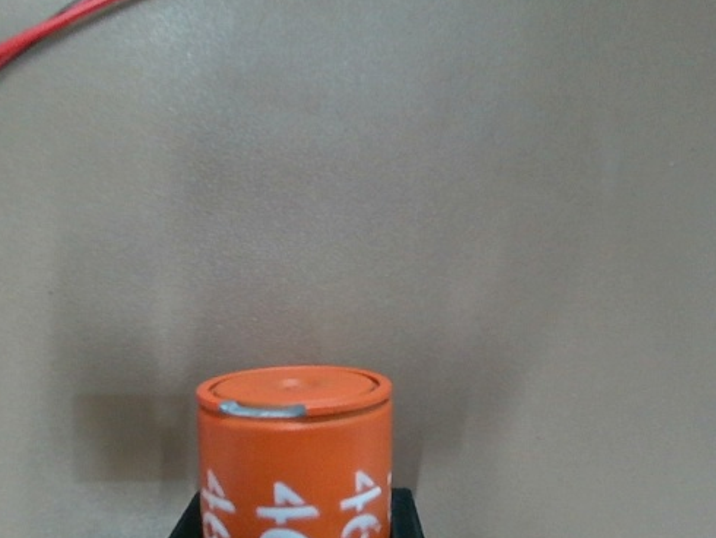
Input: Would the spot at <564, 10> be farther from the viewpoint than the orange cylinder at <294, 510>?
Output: Yes.
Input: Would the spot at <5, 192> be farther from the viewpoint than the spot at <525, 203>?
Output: No.
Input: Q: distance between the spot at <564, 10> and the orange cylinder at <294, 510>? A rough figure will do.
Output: 149 millimeters.
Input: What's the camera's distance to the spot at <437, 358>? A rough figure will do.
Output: 159 millimeters.
